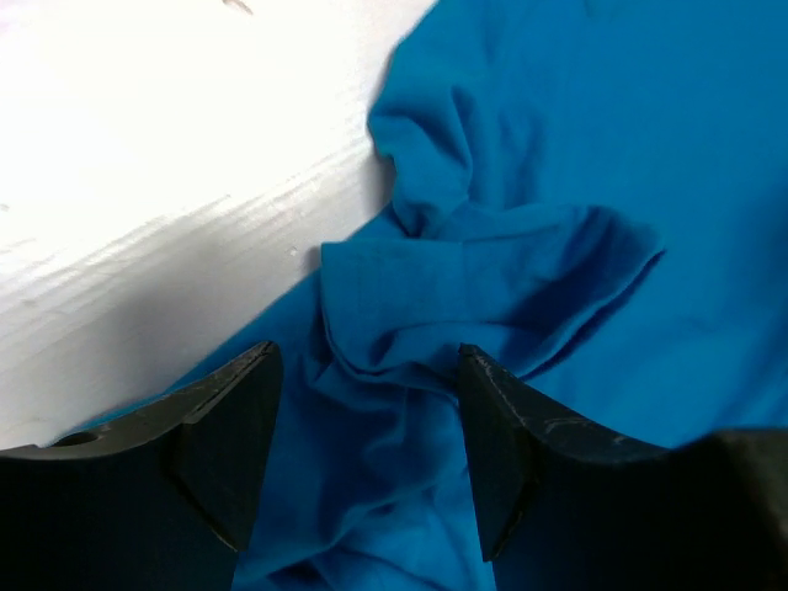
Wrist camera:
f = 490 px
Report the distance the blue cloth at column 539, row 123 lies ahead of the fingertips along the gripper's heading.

8.9 centimetres

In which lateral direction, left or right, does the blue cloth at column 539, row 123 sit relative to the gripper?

right

